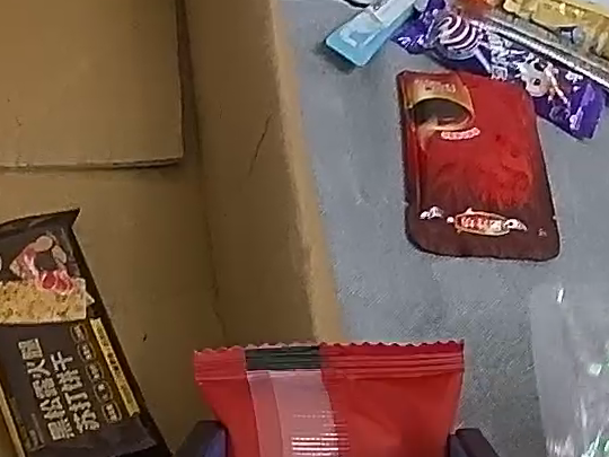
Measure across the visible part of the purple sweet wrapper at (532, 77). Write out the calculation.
Real span ≈ 12.5 cm
Endpoints: (410, 15), (602, 114)
Span in the image = √((602 − 410)² + (114 − 15)²) = 216 px
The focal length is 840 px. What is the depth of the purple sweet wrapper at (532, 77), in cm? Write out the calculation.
Depth = focal length × real span / span in the image = 840 × 12.5 / 216 = 48.6 cm
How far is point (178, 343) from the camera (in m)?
0.305
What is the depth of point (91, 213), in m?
0.327
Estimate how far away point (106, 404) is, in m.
0.264
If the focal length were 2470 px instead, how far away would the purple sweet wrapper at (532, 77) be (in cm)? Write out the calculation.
Depth = focal length × real span / span in the image = 2470 × 12.5 / 216 = 142.9 cm
